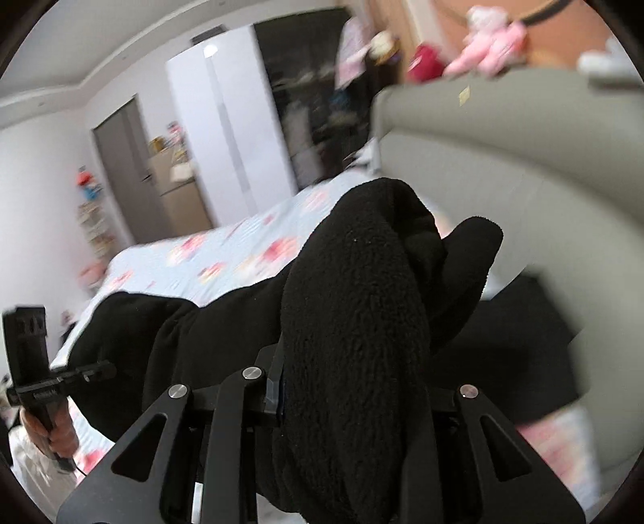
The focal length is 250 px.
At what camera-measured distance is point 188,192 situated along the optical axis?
214.8cm

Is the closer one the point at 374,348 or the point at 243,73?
the point at 374,348

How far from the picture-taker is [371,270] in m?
0.08

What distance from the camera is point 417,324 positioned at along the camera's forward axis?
0.234ft

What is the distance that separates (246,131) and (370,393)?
7.257 feet

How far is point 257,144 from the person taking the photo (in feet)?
6.21

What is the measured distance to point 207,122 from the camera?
171.7 cm

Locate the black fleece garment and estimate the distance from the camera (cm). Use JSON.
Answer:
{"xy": [354, 306], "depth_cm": 7.2}

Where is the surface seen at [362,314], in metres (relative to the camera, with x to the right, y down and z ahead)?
(0.012, 0.014, 0.071)

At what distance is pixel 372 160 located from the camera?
78.1cm

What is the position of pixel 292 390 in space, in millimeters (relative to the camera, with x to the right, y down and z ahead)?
(-9, 37, 68)

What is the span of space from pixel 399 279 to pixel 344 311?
0.02 metres

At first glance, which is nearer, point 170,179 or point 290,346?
point 290,346

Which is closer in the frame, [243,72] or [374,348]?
[374,348]

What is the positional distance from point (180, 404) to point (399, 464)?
6.7 cm

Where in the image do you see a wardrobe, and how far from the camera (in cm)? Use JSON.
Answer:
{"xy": [226, 133], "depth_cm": 180.2}

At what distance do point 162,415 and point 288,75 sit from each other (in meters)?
2.30

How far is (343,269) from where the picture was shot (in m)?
0.08

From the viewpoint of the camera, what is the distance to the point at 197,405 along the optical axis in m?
0.07
